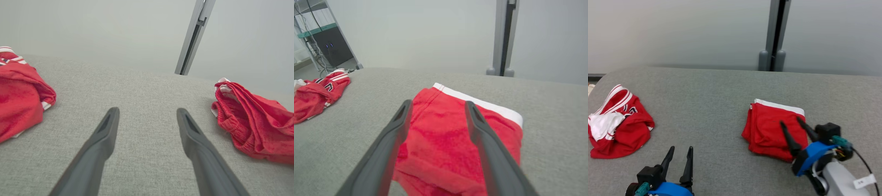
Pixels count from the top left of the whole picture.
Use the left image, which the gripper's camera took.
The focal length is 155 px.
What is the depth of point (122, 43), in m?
0.659
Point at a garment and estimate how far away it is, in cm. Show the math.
Position in the image: (266, 128)
Opposite edges: (263, 159), (286, 109)
Size in pixels = √((286 - 263)² + (159 - 109)²) = 55 px
Real size ≈ 7.6 cm
Distance from the camera = focal length · real size / size in pixels = 155 · 7.6 / 55 = 21.4 cm
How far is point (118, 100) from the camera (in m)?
0.272
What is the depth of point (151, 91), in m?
0.318
